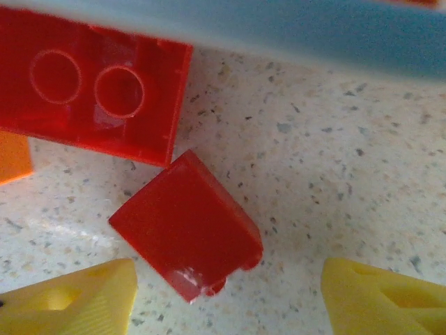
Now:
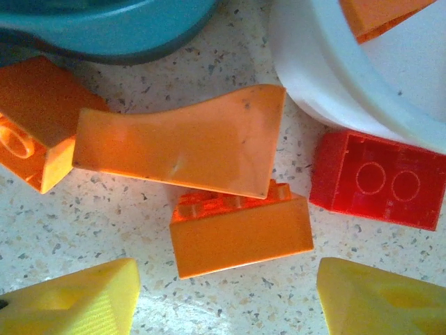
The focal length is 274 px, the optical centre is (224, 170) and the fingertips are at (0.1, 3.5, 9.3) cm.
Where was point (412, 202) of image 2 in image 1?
[134, 119]
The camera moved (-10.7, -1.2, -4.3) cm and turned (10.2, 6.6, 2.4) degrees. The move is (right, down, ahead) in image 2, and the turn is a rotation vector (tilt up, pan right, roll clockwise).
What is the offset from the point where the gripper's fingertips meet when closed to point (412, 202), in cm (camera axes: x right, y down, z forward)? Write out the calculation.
In image 1: (134, 119)
Lens distortion: small
Without the rotation = (134, 119) rotated by (-10.2, -6.6, -2.4) degrees = (98, 172)
Shift in x = 98 - 412 = -314 px
Pixels from centre = 98 - 224 = -126 px
Depth = (focal length × move right - pixels from centre × move ahead) / shift = (274 × (-10.7) - (-126) × (-4.3)) / (-314) = (-2931.8 - 541.8) / (-314) = -3473.6 / (-314) = 11.1 cm
Right of the camera = (x - centre x) × depth / focal length = (412 - 224) × 11.1 / 274 = 7.6 cm
Down from the camera = (y - centre y) × depth / focal length = (202 - 170) × 11.1 / 274 = 1.3 cm
From the fingertips = (right, down, depth) - fingertips = (7.6, 1.3, 11.1) - (0.1, 3.5, 9.3) = (7.5, -2.2, 1.8) cm
Between the fingers? no
